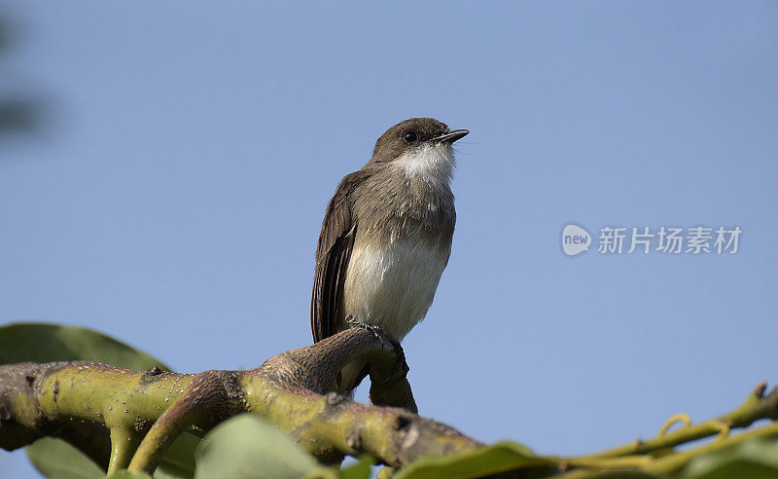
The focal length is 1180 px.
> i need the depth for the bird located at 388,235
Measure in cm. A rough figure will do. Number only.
53
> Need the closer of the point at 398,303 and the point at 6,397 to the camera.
point at 6,397
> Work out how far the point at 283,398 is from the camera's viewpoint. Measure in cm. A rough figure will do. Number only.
29
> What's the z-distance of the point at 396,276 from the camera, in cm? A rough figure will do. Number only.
53
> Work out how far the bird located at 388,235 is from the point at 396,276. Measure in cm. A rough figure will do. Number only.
2
